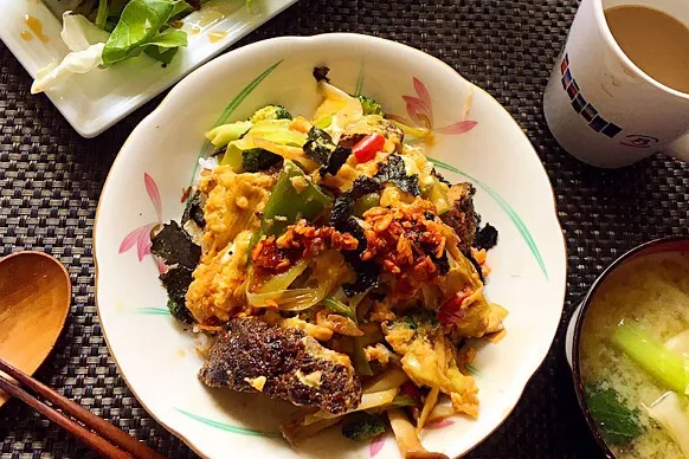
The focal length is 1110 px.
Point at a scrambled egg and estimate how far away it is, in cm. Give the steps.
Location: (226, 243)
Endpoints: (210, 325), (239, 173)
Size in pixels = sqrt((239 - 210)**2 + (325 - 173)**2) = 155 px
Real size ~ 6.6 cm
Distance = focal length * real size / size in pixels = 1110 * 6.6 / 155 = 47.3 cm
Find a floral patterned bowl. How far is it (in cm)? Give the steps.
Location: (452, 152)
Endpoints: (108, 340), (538, 162)
Size in pixels = sqrt((538 - 108)**2 + (340 - 162)**2) = 465 px
Real size ~ 20.0 cm
Distance = focal length * real size / size in pixels = 1110 * 20.0 / 465 = 47.7 cm
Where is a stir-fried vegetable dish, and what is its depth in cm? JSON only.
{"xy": [334, 271], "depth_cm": 46.3}
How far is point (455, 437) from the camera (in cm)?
45.3
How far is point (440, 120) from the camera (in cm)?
51.5
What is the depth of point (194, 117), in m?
0.49
